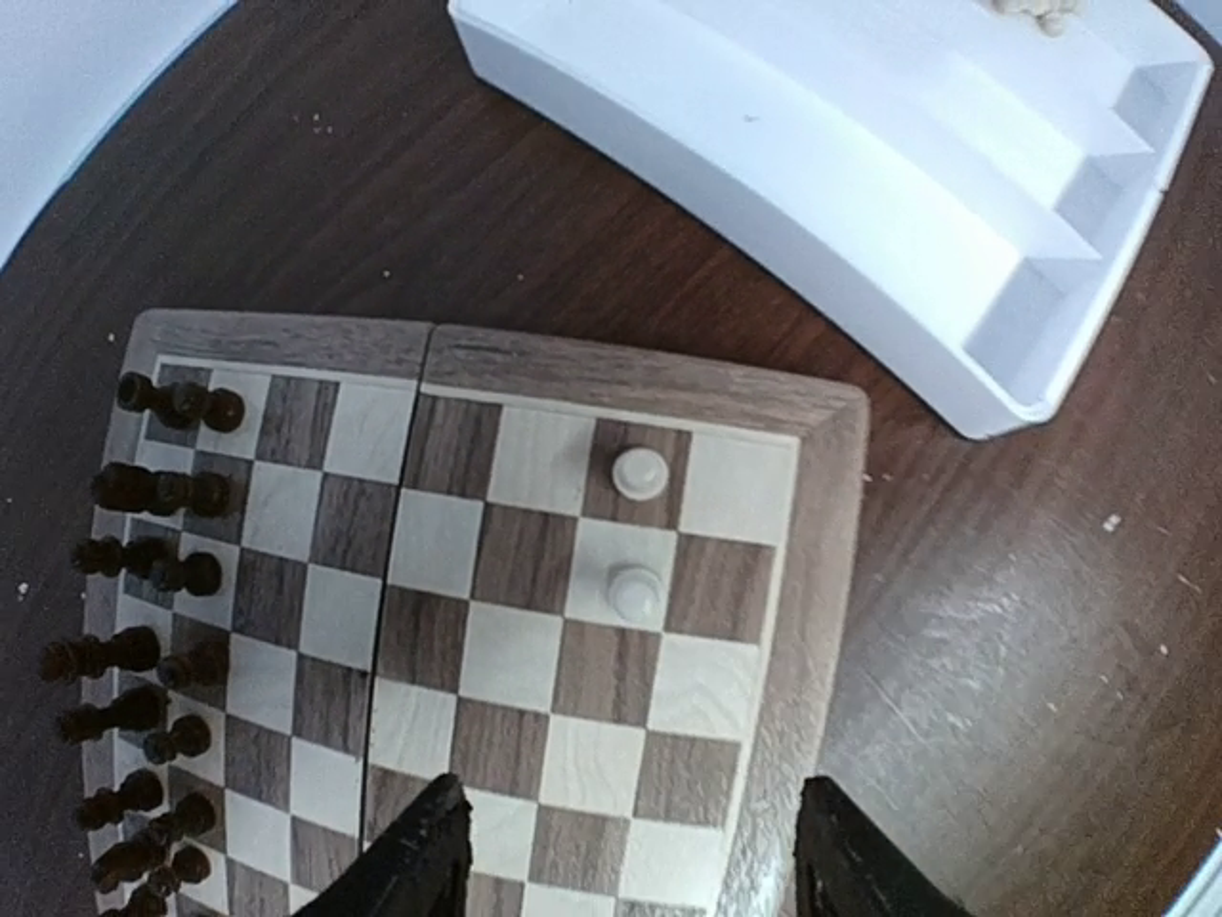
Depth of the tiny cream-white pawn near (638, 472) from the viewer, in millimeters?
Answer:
186mm
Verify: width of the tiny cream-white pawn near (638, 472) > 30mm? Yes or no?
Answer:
no
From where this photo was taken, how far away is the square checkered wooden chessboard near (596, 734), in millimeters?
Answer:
185mm
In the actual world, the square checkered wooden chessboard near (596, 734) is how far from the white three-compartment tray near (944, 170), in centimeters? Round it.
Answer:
25cm
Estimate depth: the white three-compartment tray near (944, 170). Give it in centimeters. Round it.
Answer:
22cm
